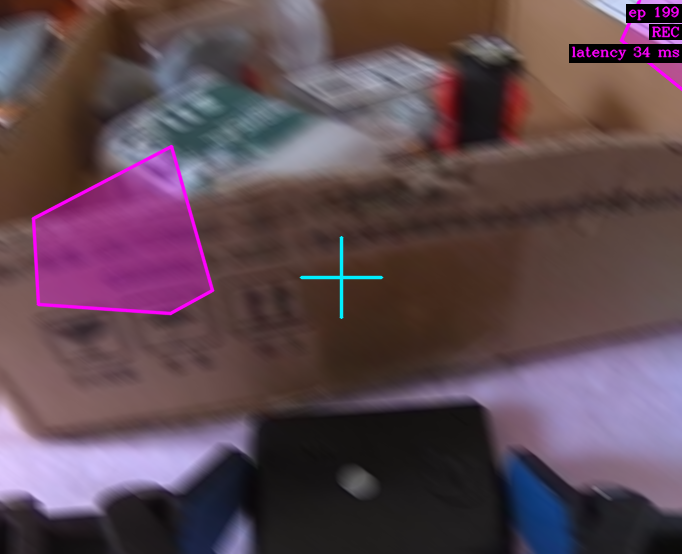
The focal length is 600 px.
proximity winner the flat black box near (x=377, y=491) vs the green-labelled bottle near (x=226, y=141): flat black box
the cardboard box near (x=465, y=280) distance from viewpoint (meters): 0.152
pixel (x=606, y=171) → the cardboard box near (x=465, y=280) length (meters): 0.046
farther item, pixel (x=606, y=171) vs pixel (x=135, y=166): pixel (x=135, y=166)
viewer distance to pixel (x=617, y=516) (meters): 0.083
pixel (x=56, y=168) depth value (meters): 0.215
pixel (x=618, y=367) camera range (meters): 0.182
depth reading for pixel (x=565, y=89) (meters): 0.292
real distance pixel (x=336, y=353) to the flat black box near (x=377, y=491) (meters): 0.040
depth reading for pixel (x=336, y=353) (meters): 0.162
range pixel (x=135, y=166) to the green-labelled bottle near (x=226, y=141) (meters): 0.031
